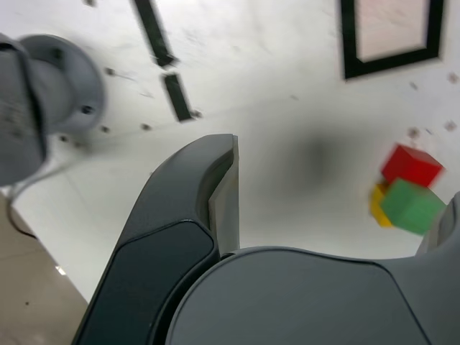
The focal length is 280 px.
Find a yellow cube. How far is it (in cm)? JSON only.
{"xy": [379, 190], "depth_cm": 34.8}
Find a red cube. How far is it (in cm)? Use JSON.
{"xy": [411, 164], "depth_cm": 30.5}
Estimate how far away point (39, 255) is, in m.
1.398
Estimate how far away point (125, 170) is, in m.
0.362
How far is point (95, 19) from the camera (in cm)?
27.8
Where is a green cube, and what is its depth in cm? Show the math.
Location: (410, 204)
Endpoints: (397, 226), (424, 187)
Size in the image = √((424 - 397)² + (226 - 187)²) = 47 px
True size ≈ 5.2 cm
Depth = focal length × true size / size in the image = 280 × 5.2 / 47 = 31.0 cm
